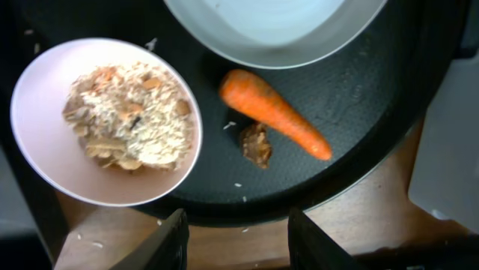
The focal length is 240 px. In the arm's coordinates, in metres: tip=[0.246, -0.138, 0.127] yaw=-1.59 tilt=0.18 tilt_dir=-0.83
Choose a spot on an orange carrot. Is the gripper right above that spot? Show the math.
Orange carrot: at (273, 112)
Spot straight below the gripper: (219, 123)
Gap right in the picture ≈ 0.043 m
Gap up in the picture ≈ 0.016 m
Picture right, in the arm's axes = (cos(yaw), sin(yaw)) = (cos(-1.59), sin(-1.59)) = (-0.019, -1.000)
Picture up, in the arm's axes = (-sin(yaw), cos(yaw)) = (1.000, -0.019)
Move = gap right * picture right + gap up * picture up = 0.043 * (-0.019, -1.000) + 0.016 * (1.000, -0.019) = (0.015, -0.043) m
New position = tip + move = (0.246, -0.138) + (0.015, -0.043) = (0.261, -0.181) m
Distance to move = sqrt(0.015^2 + (-0.043)^2) = 0.046 m
Lined up (within 0.02 m)? 0.046 >= 0.02, so no
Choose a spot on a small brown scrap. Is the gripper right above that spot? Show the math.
Small brown scrap: at (255, 145)
Spot straight below the gripper: (219, 123)
Gap right in the picture ≈ 0.030 m
Gap up in the picture ≈ -0.015 m
Picture right, in the arm's axes = (cos(yaw), sin(yaw)) = (cos(-1.59), sin(-1.59)) = (-0.019, -1.000)
Picture up, in the arm's axes = (-sin(yaw), cos(yaw)) = (1.000, -0.019)
Move = gap right * picture right + gap up * picture up = 0.030 * (-0.019, -1.000) + (-0.015) * (1.000, -0.019) = (-0.016, -0.030) m
New position = tip + move = (0.246, -0.138) + (-0.016, -0.030) = (0.230, -0.168) m
Distance to move = sqrt((-0.016)^2 + (-0.030)^2) = 0.034 m
Lined up (within 0.02 m)? 0.034 >= 0.02, so no
